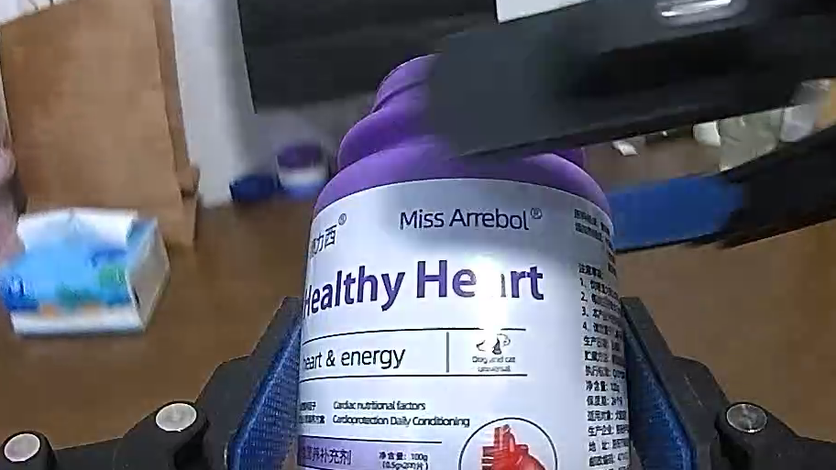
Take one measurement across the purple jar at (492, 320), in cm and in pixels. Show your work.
Actual span ≈ 5.5 cm
Opposite edges: (303, 320), (620, 320)
Span in pixels = 620 − 303 = 317 px
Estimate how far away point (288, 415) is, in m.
0.089
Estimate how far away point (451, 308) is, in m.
0.083
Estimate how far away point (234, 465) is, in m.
0.066
